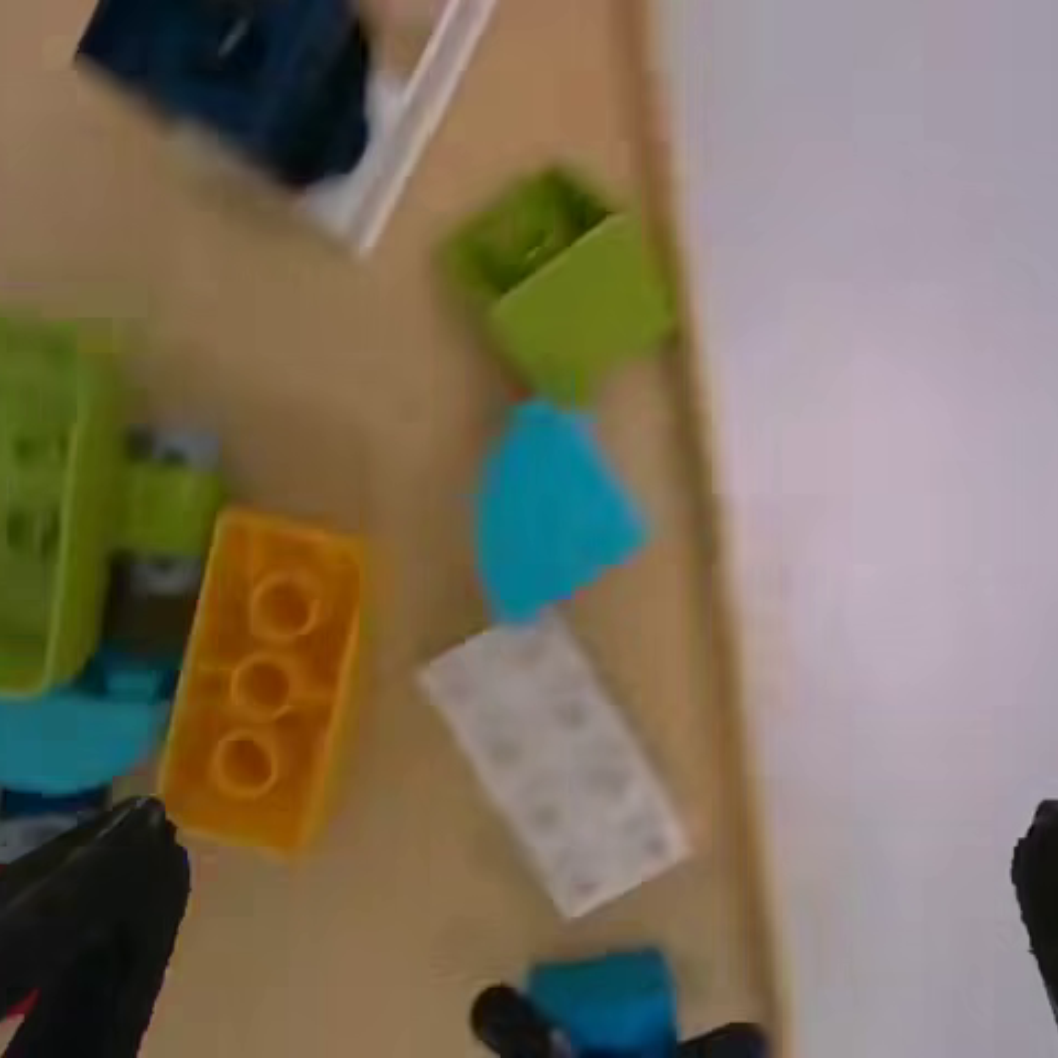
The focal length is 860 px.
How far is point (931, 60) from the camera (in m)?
0.19
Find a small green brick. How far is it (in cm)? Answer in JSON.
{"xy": [583, 309], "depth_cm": 16.5}
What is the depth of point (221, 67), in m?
0.14
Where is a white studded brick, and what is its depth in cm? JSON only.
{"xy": [554, 761], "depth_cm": 18.8}
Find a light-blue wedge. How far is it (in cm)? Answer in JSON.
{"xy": [554, 508], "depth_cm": 16.2}
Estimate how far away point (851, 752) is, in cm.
19.6
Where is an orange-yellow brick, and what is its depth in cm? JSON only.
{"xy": [265, 682], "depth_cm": 16.8}
